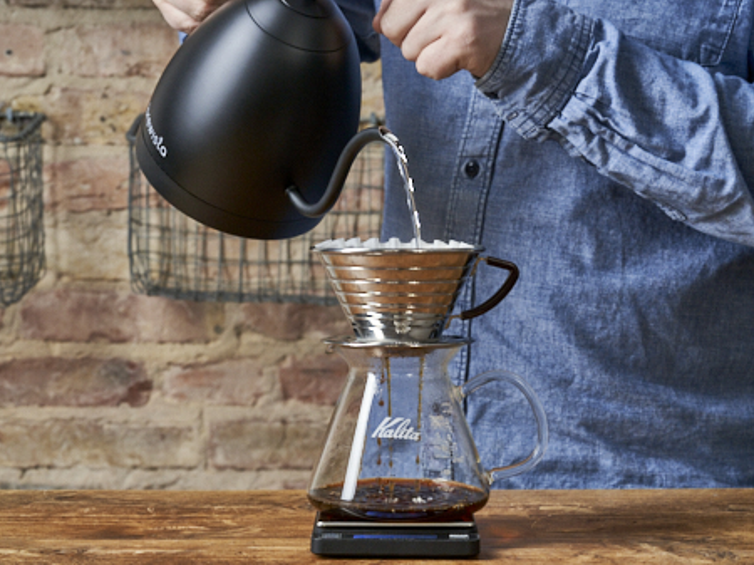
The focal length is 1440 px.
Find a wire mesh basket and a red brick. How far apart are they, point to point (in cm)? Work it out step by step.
Wire mesh basket: at (235, 257), depth ≈ 159.9 cm
Red brick: at (44, 383), depth ≈ 161.0 cm
Difference across the image ≈ 25.7 cm
Depth difference = 161.0 − 159.9 = 1.1 cm
Total distance = √(difference across the image² + depth difference²) = √(25.7² + 1.1²) = 25.7 cm
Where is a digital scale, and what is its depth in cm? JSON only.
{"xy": [392, 537], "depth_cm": 85.9}
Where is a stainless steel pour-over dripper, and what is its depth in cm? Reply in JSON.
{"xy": [406, 289], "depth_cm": 85.3}
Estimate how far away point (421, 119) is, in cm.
119.5
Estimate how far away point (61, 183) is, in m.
1.586
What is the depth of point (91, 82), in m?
1.580
